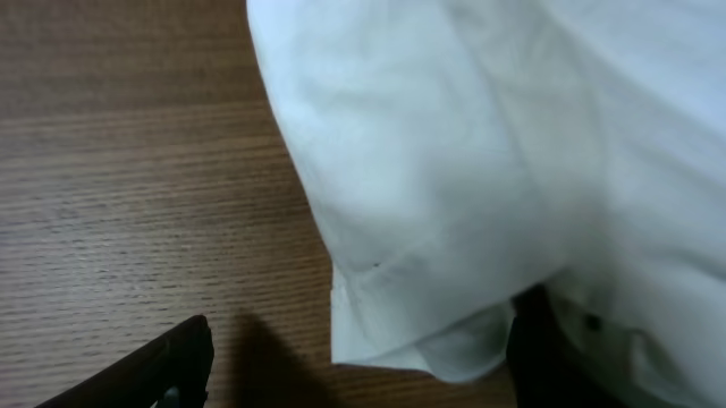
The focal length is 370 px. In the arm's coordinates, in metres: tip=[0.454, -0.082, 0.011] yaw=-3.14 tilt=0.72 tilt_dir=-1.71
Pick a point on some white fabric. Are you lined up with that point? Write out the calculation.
White fabric: pixel (503, 125)
Going straight down, the gripper lands at: (351, 328)
Gap right in the picture: about 0.055 m
Gap up in the picture: about 0.073 m
Picture right, in the arm's axes = (cos(yaw), sin(yaw)) = (cos(-3.14), sin(-3.14)) = (-1.000, -0.002)
Picture up, in the arm's axes = (-sin(yaw), cos(yaw)) = (0.002, -1.000)
Move = gap right * picture right + gap up * picture up = 0.055 * (-1.000, -0.002) + 0.073 * (0.002, -1.000) = (-0.055, -0.073) m
New position = tip + move = (0.454, -0.082) + (-0.055, -0.073) = (0.399, -0.155) m
Distance to move = sqrt((-0.055)^2 + (-0.073)^2) = 0.091 m
Lined up (within 0.02 m)? 0.091 >= 0.02, so no
